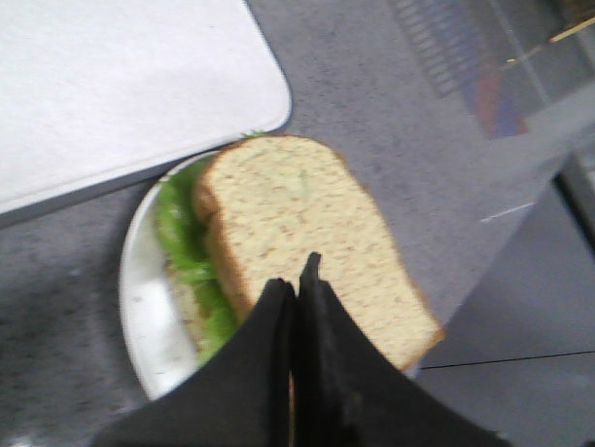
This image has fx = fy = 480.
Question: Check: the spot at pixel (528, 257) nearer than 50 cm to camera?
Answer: no

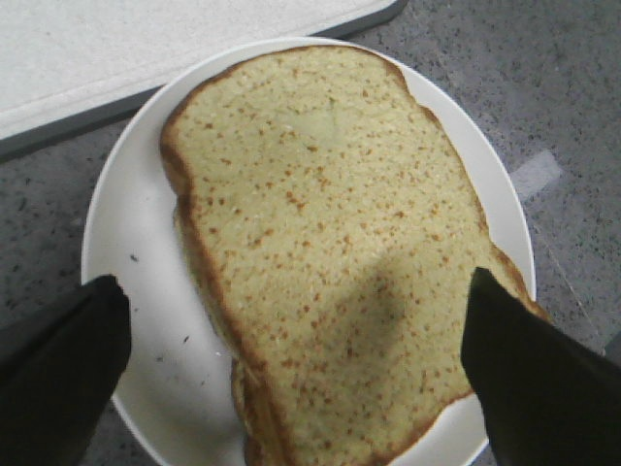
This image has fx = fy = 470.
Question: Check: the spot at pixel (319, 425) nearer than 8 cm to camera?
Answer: no

